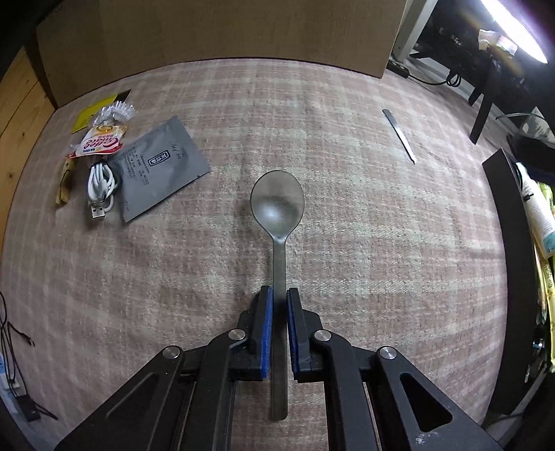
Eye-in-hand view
Q1. Taking the surface at (x=213, y=221) as the closer one, how much farther is the surface at (x=442, y=154) in cm?
A1. 5 centimetres

Q2. Please report the distance between the lens and the surface at (x=284, y=178). In cm, please.
A2. 15 centimetres

Q3. Given 9 centimetres, is the surface at (x=179, y=287) nearer the camera than that?
A3. nope

Q4. In this picture, how far from the camera is the surface at (x=324, y=254) in cm?
A4. 15 centimetres

Q5. Which one is closer up, the surface at (x=259, y=63) or the surface at (x=408, y=177)?
A5. the surface at (x=408, y=177)

Q6. The surface at (x=213, y=221) from the surface at (x=284, y=178), distance in cm?
A6. 6 centimetres

